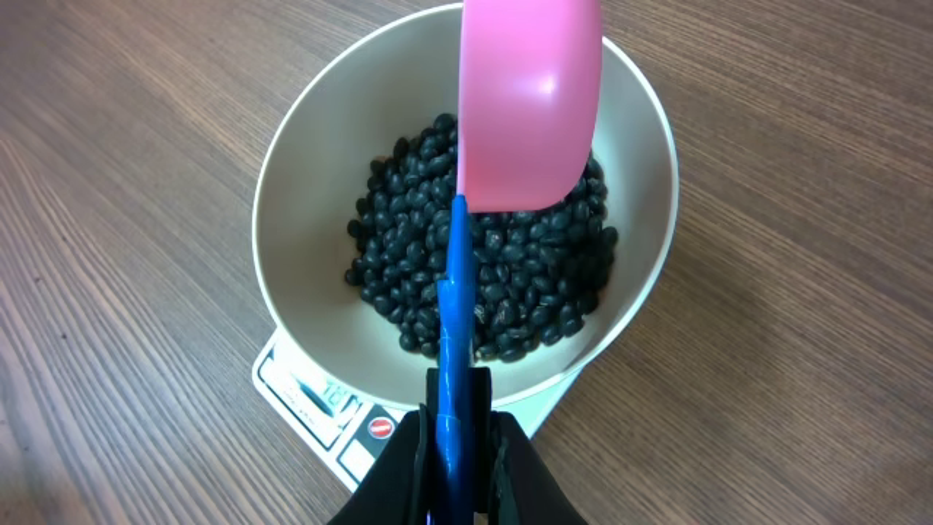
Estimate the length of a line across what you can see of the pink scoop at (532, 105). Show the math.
Real size ≈ 3.3 cm
Endpoints: (459, 105), (596, 105)
Size in the image = 596 − 459 = 137 px
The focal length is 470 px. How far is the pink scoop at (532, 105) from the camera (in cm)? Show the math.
Distance = focal length × real size / size in the image = 470 × 3.3 / 137 = 11.3 cm
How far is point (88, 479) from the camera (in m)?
0.314
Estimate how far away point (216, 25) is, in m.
0.392
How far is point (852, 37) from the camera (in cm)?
25.2
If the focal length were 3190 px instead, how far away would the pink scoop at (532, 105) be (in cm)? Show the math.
Distance = focal length × real size / size in the image = 3190 × 3.3 / 137 = 76.8 cm
